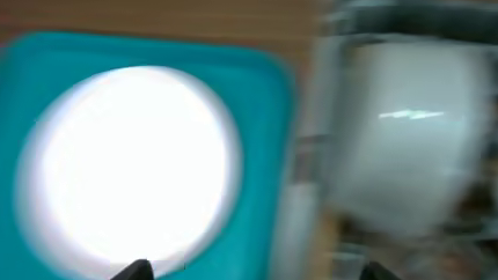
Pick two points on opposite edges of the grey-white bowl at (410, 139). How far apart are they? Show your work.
Actual span ≈ 10.4 cm
Edges: (394, 235), (427, 41)
Span in pixels = sqrt((427 - 394)^2 + (235 - 41)^2) = 197 px
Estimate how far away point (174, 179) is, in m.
0.321
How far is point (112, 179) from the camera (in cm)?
33.0
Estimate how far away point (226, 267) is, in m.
0.302
